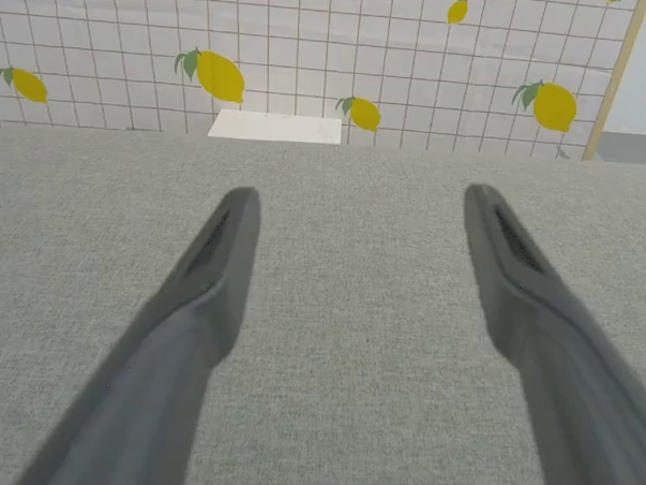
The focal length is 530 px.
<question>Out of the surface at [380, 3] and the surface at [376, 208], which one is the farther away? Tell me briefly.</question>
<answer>My answer is the surface at [380, 3].</answer>
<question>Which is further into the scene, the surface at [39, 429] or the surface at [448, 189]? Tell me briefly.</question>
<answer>The surface at [448, 189] lies farther out.</answer>
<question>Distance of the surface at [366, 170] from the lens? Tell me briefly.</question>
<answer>Approximately 0.383 meters.</answer>
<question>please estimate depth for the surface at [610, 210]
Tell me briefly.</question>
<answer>About 0.350 meters.</answer>
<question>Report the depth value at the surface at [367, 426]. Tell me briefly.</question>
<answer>It's roughly 0.218 meters from the lens.</answer>
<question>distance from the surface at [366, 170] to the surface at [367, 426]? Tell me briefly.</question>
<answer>They're about 0.208 meters apart.</answer>
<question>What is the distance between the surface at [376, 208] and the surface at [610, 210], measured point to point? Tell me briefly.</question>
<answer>Looks like 0.164 meters.</answer>
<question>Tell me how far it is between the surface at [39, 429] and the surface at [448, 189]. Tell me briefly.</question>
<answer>I'd say 0.270 meters.</answer>
